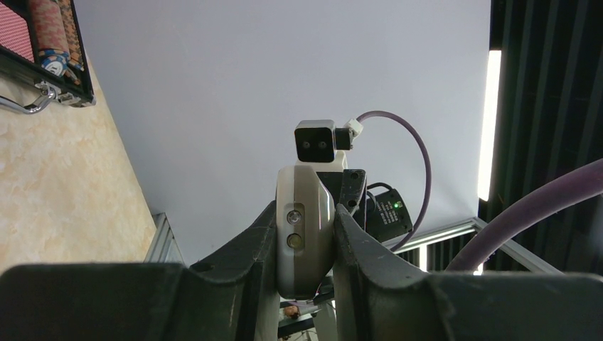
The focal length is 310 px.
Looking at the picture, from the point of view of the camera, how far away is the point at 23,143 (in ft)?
1.17

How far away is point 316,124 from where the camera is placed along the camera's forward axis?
0.33 metres

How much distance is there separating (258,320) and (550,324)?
0.183 feet

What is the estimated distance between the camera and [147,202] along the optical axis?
29.64 inches

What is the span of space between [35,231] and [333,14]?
65.8cm

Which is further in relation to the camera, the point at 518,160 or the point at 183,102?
the point at 518,160

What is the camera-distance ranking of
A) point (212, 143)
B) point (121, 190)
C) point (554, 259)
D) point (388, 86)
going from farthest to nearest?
point (554, 259) > point (388, 86) > point (212, 143) > point (121, 190)

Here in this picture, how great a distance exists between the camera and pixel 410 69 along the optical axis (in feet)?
2.56

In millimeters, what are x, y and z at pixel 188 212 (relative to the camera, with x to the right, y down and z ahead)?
(-303, 109, 787)

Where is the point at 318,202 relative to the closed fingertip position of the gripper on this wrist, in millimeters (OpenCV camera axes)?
(4, -8, -40)

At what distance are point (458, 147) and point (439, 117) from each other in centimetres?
12.1

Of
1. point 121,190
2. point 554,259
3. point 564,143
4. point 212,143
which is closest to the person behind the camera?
point 121,190

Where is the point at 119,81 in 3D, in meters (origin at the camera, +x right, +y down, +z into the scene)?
(-0.393, -0.187, 0.638)

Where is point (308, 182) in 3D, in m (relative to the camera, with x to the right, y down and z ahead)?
(0.001, 0.004, 0.111)

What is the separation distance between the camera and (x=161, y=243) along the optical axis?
0.71 meters

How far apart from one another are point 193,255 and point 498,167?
2435 millimetres

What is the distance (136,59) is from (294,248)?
684mm

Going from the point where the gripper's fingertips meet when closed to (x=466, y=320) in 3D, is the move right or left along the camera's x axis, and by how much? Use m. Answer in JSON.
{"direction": "right", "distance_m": 0.016}

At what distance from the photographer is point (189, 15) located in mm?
627

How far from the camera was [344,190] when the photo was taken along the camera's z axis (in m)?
0.29

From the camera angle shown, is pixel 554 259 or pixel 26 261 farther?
pixel 554 259

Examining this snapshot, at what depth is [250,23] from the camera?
659 mm

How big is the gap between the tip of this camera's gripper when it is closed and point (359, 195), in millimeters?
146

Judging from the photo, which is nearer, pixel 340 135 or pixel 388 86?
pixel 340 135

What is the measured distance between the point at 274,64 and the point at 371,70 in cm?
23.9

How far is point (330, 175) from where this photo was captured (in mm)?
313

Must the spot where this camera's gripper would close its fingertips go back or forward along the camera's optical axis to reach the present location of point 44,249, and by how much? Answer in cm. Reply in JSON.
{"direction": "forward", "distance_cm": 20.0}
